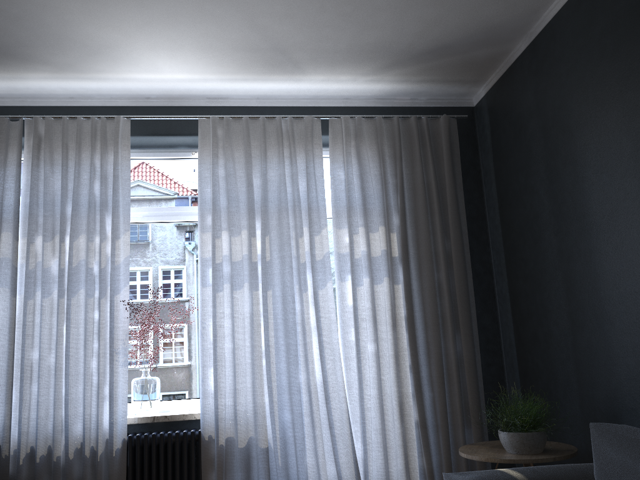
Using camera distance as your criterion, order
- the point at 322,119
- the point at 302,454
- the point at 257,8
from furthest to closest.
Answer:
the point at 322,119 > the point at 302,454 > the point at 257,8

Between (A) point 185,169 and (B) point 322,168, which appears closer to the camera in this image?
(B) point 322,168

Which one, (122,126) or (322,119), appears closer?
(122,126)

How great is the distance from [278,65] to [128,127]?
1.08 metres

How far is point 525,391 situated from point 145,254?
2729 millimetres

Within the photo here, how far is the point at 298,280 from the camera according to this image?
3596mm

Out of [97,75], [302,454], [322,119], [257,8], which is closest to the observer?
[257,8]

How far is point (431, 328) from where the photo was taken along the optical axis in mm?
3635

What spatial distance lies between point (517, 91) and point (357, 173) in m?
1.15

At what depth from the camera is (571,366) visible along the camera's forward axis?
3.06 meters

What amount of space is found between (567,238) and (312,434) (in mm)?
1882

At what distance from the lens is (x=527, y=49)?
3415 mm

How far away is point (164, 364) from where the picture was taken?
3.79 m

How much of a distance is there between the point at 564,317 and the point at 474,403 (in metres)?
0.84

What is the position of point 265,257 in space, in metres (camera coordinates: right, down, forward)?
(-0.35, 0.06, 3.58)

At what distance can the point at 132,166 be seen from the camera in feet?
13.2

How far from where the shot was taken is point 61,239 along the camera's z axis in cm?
345

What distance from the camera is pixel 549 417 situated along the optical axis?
9.23ft

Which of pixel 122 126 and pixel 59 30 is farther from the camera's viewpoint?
pixel 122 126

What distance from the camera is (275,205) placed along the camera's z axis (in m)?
3.71

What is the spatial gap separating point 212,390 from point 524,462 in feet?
5.96

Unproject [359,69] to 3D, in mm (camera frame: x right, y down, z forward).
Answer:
(263, -1194, 3679)

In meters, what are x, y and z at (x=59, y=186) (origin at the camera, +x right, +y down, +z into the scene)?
(-1.68, -0.40, 3.56)
